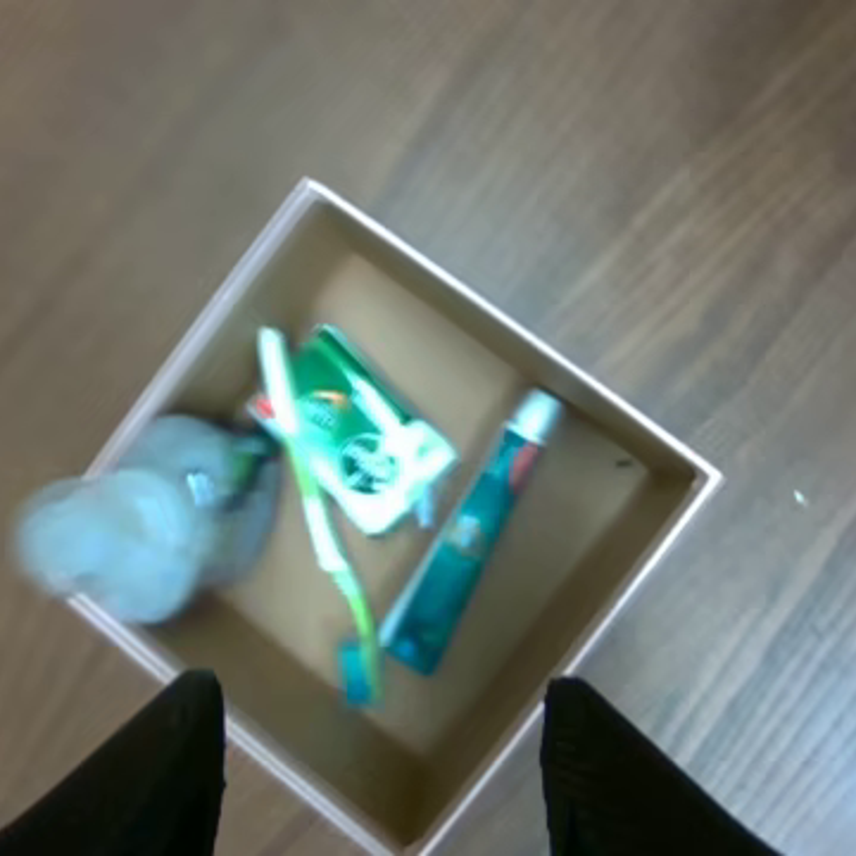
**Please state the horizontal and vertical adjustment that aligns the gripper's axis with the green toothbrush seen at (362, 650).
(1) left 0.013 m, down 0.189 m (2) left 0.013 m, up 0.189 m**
(1) left 0.013 m, down 0.189 m

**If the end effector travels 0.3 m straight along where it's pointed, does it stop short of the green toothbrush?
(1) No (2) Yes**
(1) No

